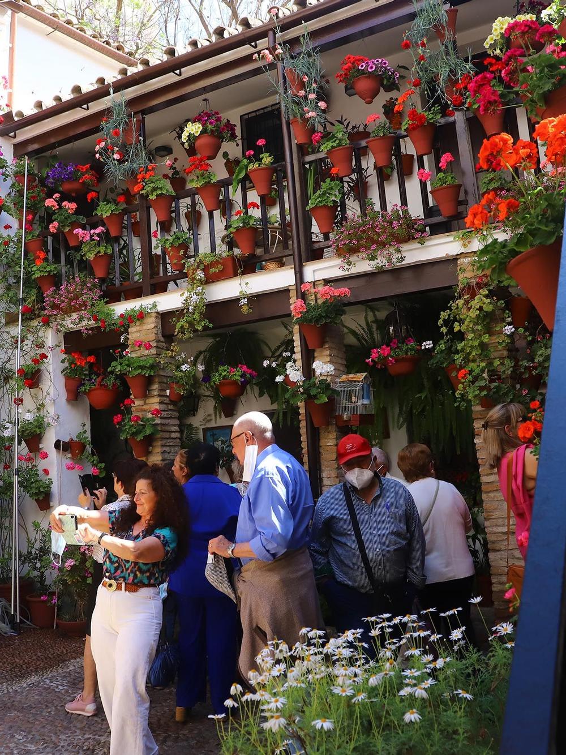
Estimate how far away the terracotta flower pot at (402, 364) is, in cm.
796.1
